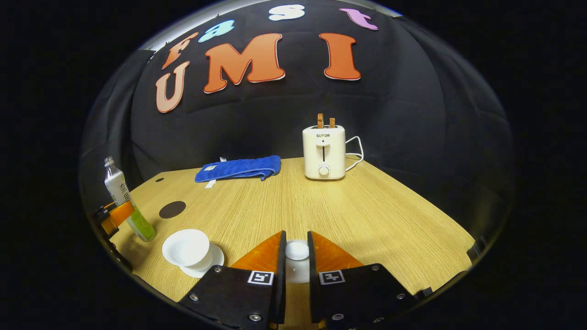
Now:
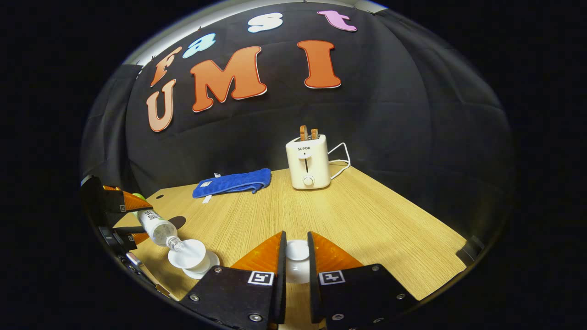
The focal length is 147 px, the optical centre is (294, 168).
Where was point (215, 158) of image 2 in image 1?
[222, 142]
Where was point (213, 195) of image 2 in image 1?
[217, 180]
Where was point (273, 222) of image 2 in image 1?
[285, 212]
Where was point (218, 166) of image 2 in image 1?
[223, 151]
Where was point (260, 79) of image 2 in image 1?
[278, 64]
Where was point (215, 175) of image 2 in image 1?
[221, 159]
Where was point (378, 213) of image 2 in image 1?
[397, 209]
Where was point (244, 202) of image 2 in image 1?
[252, 189]
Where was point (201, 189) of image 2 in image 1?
[204, 173]
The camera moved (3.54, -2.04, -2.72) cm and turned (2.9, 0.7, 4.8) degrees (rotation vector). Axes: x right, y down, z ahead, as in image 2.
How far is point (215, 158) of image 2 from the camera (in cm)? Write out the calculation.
Match in image 1: (222, 142)
Lens distortion: too large to triangulate
Depth ≈ 64.4 cm
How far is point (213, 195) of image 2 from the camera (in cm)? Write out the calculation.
Match in image 1: (217, 180)
Lens distortion: too large to triangulate
Depth ≈ 50.9 cm
